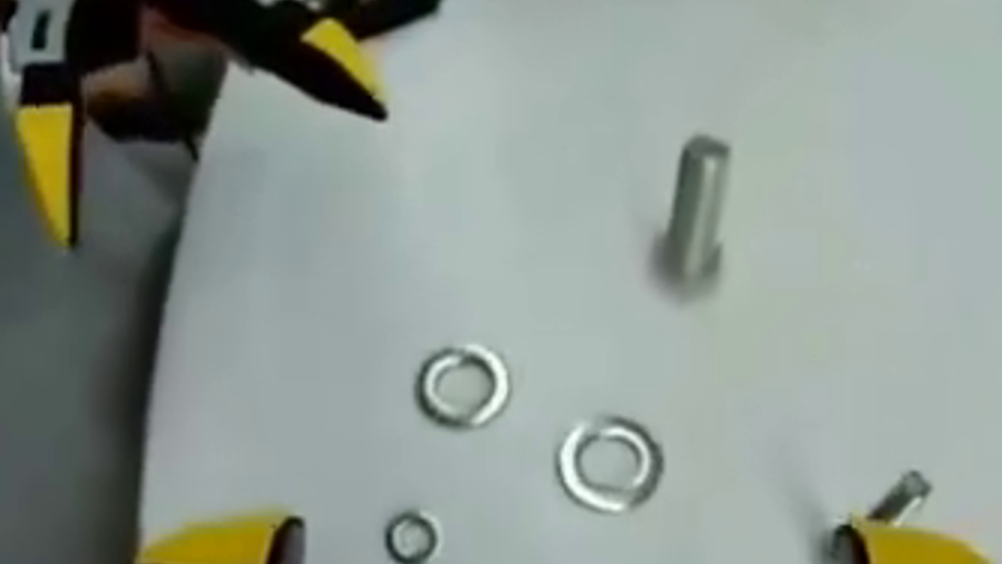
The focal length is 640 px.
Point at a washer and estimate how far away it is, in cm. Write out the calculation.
Position in the image: (466, 358)
Endpoints: (418, 387), (508, 387)
Size in pixels = 508 - 418 = 90 px
Actual size ≈ 3.4 cm
Distance = focal length × actual size / size in pixels = 640 × 3.4 / 90 = 24.2 cm
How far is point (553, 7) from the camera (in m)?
0.495
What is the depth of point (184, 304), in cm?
26.7
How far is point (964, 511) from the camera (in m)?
0.184
